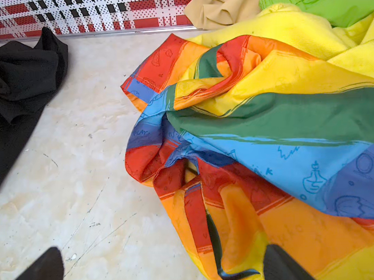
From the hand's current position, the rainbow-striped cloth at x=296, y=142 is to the right.
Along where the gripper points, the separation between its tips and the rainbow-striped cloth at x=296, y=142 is 0.09 m.
